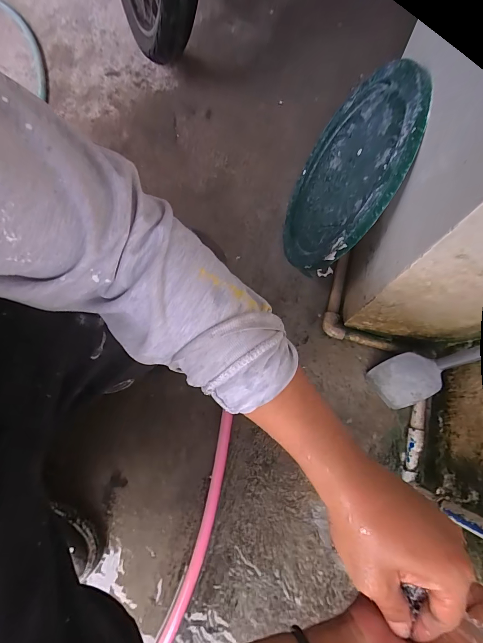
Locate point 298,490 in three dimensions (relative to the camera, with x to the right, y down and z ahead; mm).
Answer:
(95, 281, 513)

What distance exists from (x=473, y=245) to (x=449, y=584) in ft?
0.796

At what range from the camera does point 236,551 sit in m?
0.500

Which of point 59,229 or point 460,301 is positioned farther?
point 460,301

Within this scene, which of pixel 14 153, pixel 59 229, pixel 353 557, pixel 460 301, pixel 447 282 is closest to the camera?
pixel 14 153

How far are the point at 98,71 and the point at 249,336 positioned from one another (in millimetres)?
872

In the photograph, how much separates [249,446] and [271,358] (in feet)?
1.221

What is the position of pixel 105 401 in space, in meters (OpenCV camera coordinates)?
(-0.251, 0.147, 0.569)

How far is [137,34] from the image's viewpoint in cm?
70.4

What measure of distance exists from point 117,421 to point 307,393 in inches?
17.78

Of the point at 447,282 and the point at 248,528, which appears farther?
the point at 248,528

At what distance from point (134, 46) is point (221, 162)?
1.378 feet

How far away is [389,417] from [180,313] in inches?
18.54

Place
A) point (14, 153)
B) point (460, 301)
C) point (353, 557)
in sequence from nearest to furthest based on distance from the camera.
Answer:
1. point (14, 153)
2. point (353, 557)
3. point (460, 301)

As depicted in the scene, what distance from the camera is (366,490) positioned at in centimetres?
20.6

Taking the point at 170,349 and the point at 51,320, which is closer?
the point at 170,349

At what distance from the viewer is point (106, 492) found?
20.73 inches

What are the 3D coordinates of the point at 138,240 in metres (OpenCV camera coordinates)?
(-0.063, -0.049, 0.188)

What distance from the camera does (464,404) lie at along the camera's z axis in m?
0.449

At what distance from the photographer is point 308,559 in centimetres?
48.9

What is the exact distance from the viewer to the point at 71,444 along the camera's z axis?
0.554m

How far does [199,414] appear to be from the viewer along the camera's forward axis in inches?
21.49

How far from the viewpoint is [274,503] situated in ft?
1.676
